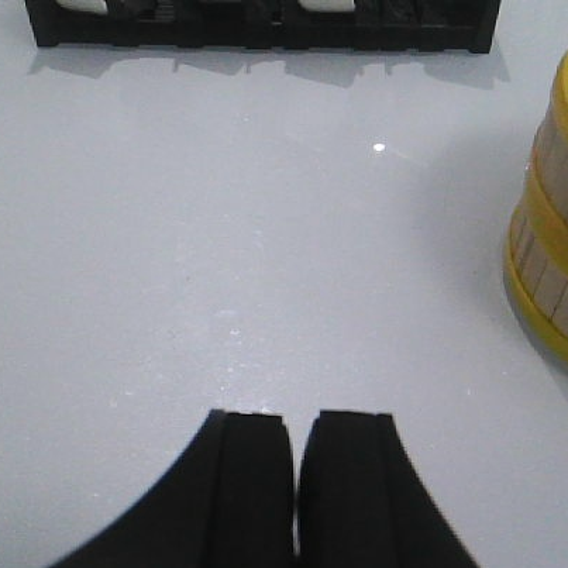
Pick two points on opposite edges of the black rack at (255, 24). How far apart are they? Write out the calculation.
Physical size ≈ 40.0 cm
Edges: (31, 26), (494, 26)
Apparent size = 494 - 31 = 463 px
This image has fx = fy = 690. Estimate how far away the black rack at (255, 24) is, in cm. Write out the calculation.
Distance from the camera = focal length · physical size / apparent size = 690 · 40.0 / 463 = 59.6 cm
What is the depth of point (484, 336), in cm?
40.7
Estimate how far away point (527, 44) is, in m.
0.633
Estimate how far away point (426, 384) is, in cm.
38.4
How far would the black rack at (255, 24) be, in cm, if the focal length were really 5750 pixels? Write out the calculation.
Distance from the camera = focal length · physical size / apparent size = 5750 · 40.0 / 463 = 496.8 cm
